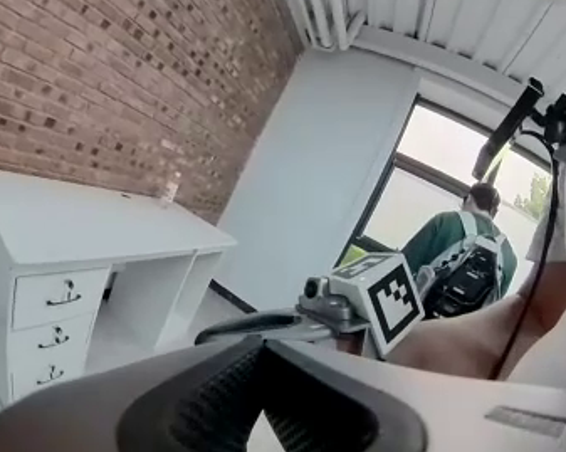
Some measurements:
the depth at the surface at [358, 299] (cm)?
About 20.3 cm.

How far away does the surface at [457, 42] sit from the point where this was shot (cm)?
About 178.2 cm.

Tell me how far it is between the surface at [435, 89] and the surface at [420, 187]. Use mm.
About 986 mm.

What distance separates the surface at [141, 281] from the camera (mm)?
About 1348 mm.

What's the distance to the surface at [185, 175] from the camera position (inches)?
About 69.1 in.

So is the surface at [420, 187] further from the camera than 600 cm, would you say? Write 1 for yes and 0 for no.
0

